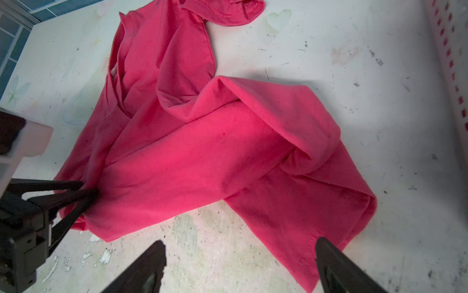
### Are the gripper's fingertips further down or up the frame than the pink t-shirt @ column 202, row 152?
down

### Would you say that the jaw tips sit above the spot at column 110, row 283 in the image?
yes

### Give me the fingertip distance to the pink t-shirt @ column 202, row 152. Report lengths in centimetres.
10.7

